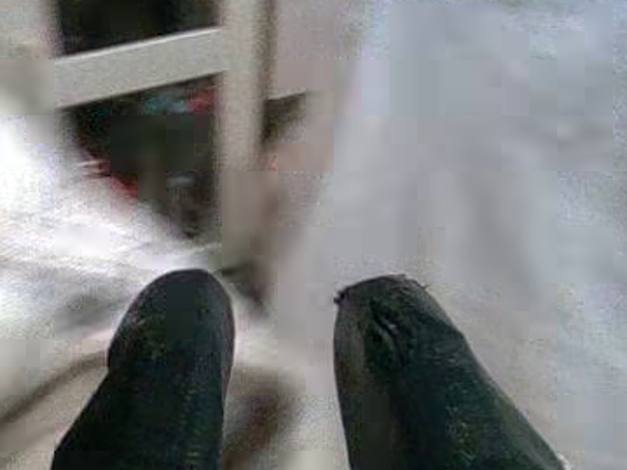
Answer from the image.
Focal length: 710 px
How far is point (75,86) from me, looking through this camera? Report lengths in centimetres. Answer in JSON.
Answer:
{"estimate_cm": 90.0}
Give the depth of point (189,428) relative to the camera. Report lengths in centimetres. Answer in JSON.
Answer:
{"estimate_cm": 6.5}
How far is point (75,86) from point (68,32)? Report lengths in centimetres. Answer in JSON.
Answer:
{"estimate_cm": 6.8}
For this image, determine the depth of point (147,313). Report lengths in centimetres. Answer in JSON.
Answer:
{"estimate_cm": 8.2}
Is point (212,285) or is point (269,39) the farther one from the camera? Answer in JSON.
Answer:
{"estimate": "point (269,39)"}
